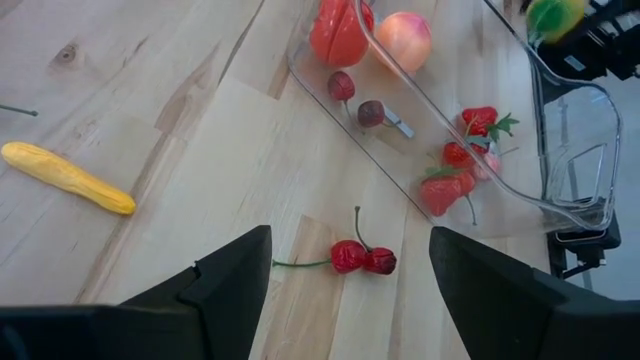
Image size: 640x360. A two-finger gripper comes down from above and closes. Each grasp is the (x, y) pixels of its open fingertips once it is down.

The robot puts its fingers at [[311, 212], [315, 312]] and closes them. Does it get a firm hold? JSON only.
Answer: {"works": false, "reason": "misses"}

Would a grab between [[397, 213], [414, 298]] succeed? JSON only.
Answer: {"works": false, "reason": "misses"}

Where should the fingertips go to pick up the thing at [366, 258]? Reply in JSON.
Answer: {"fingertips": [[357, 289], [358, 231]]}

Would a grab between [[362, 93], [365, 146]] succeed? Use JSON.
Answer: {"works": true}

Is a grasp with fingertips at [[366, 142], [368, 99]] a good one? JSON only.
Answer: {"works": true}

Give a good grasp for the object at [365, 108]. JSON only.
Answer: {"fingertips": [[365, 92], [365, 148]]}

